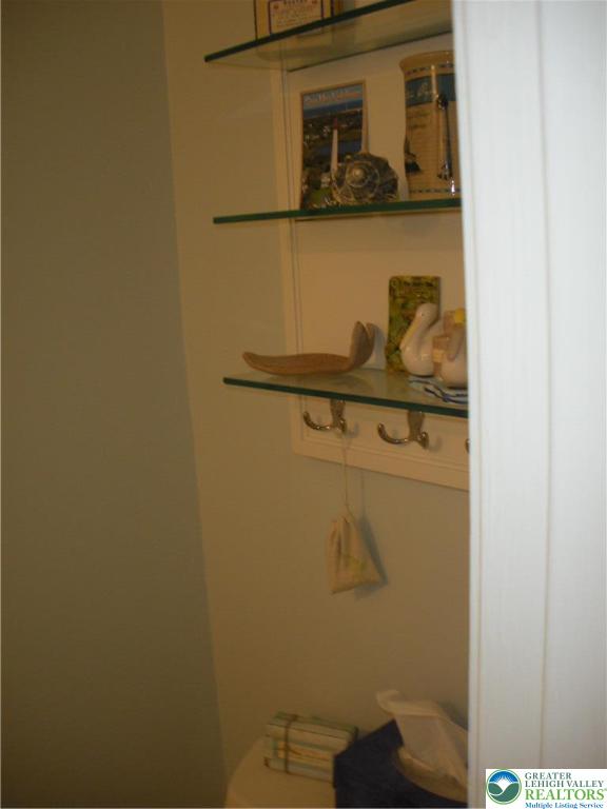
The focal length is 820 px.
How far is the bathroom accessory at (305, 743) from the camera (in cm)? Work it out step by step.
Opposite edges: (269, 722), (354, 739)
Real size ~ 13.3 cm
Size in the image = sqrt((354 - 269)**2 + (739 - 722)**2) = 87 px
Distance = focal length * real size / size in the image = 820 * 13.3 / 87 = 125.4 cm
